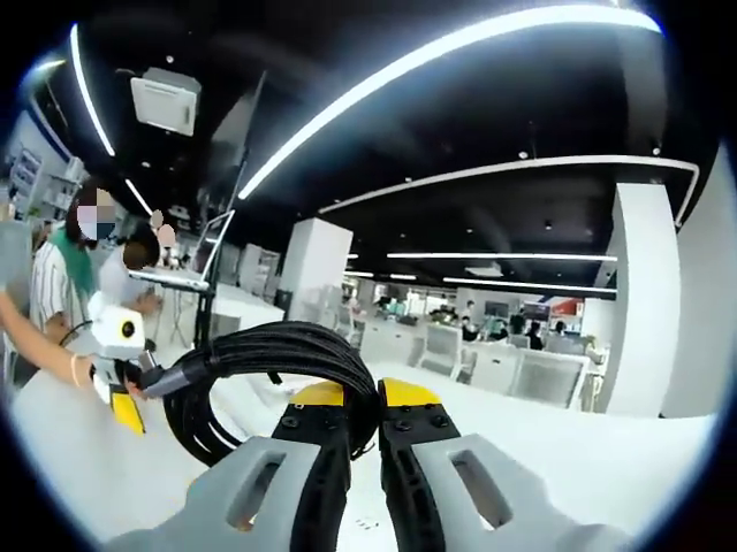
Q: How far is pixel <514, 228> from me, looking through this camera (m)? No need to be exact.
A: about 3.33 metres
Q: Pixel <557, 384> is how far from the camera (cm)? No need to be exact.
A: about 93 centimetres
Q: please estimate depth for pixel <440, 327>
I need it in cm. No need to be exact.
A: about 224 centimetres
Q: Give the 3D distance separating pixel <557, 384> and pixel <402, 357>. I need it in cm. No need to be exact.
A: about 181 centimetres
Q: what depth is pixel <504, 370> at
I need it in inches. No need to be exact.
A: about 68 inches
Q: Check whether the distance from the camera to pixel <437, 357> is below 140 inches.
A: yes
